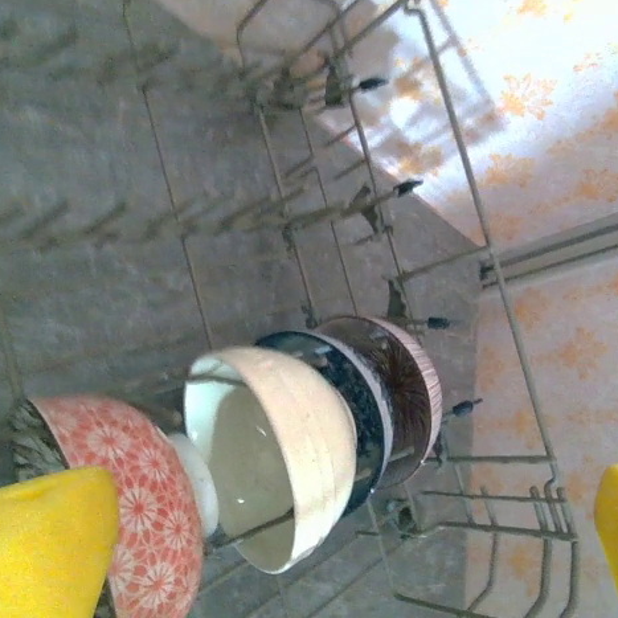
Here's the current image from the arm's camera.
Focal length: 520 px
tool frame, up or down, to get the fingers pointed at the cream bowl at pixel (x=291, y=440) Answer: down
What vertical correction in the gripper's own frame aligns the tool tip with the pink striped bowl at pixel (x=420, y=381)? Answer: down 10.3 cm
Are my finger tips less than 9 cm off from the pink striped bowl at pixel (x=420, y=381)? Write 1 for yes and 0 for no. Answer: 0
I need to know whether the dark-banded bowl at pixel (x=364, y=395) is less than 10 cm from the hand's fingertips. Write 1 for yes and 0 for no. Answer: 0
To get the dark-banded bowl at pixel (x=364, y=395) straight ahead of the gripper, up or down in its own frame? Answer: down
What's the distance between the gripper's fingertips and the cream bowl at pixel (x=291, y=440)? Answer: 13.8 cm
